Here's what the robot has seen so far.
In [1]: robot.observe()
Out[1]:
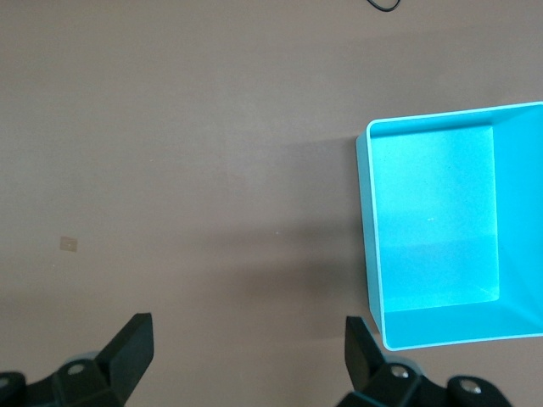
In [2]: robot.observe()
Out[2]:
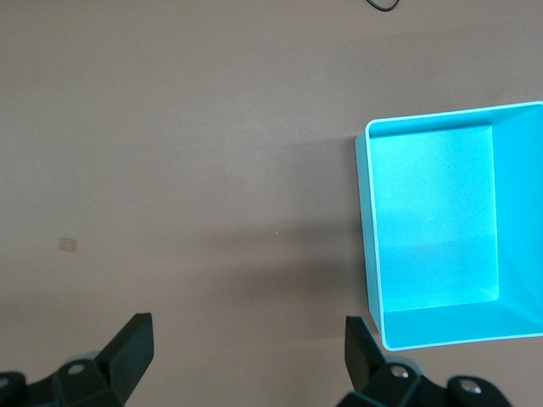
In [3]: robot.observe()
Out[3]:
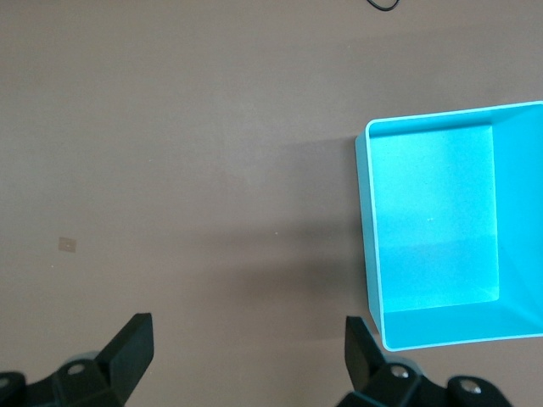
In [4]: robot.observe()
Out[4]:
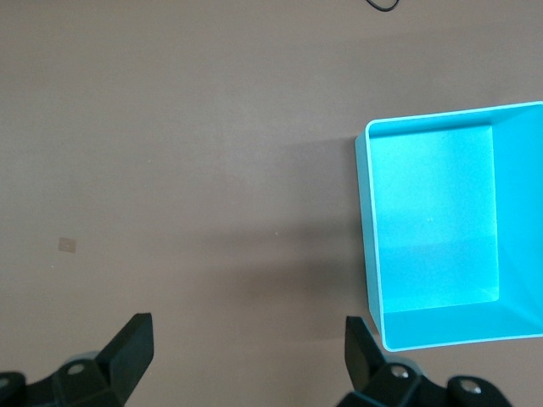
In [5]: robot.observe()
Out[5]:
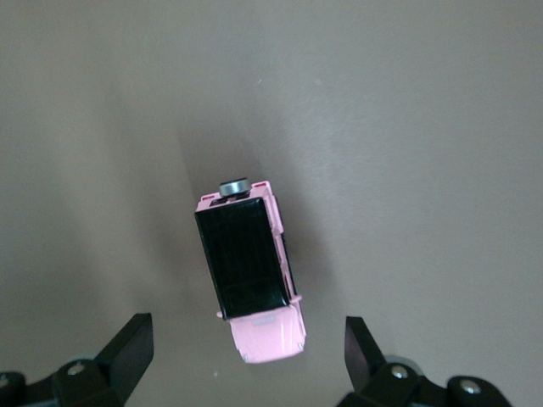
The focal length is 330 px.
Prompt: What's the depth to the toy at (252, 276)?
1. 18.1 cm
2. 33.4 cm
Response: 1

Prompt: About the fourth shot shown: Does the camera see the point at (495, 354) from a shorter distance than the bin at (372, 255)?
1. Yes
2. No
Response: 2

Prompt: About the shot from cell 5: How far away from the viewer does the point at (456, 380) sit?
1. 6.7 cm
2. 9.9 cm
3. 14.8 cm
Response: 2

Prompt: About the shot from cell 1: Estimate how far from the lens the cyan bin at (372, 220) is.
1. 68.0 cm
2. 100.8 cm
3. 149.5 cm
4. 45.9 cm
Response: 4

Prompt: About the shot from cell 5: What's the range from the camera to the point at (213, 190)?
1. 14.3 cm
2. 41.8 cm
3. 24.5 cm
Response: 3

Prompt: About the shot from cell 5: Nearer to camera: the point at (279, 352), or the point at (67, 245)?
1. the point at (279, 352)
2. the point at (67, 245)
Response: 1

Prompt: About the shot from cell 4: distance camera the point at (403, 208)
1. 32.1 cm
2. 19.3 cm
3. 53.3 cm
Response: 3

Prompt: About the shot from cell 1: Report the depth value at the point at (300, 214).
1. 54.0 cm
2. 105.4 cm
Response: 1

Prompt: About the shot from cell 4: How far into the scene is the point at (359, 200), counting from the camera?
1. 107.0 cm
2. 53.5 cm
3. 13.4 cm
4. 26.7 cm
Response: 2

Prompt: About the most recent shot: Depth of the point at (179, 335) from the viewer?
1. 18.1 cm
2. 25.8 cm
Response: 2

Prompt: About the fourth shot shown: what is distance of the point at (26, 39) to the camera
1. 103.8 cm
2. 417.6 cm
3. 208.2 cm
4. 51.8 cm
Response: 4

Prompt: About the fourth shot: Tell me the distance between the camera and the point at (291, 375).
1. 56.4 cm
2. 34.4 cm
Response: 1

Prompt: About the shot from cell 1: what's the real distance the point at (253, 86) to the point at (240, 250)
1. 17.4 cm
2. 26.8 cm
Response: 2

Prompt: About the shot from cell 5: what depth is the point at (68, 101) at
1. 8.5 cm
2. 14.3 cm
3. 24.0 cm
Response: 3

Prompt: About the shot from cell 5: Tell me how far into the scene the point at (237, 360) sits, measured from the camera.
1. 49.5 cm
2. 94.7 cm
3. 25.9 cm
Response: 3

